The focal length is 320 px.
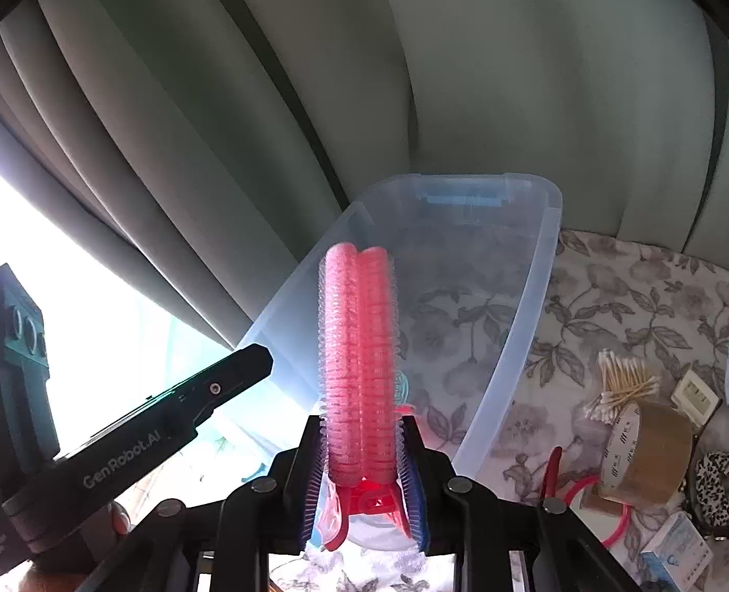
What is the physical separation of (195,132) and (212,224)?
3.52 inches

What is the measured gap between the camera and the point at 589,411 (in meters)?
0.23

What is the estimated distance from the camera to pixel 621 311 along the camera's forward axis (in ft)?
0.94

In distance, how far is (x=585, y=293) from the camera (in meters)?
0.33

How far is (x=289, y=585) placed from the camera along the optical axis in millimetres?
225

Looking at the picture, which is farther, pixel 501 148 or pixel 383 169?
pixel 383 169

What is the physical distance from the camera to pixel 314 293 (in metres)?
0.30

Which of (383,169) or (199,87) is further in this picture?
(383,169)

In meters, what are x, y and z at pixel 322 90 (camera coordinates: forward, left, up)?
(0.328, 0.048, 0.254)

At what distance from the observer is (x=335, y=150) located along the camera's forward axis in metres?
0.40

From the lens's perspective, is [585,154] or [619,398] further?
[585,154]

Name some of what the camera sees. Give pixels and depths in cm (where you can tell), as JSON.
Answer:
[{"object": "pink hair roller clip", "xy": [359, 358], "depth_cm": 11.0}, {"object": "floral tabletop", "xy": [635, 297]}]

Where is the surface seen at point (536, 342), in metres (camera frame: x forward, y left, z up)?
(0.315, -0.192, -0.047)

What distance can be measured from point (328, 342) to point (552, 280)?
35.5cm

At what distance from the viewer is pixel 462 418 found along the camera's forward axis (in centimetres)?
29.8

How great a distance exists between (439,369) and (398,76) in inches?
13.91

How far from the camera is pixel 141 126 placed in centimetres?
18.3

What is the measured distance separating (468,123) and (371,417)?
0.36 m
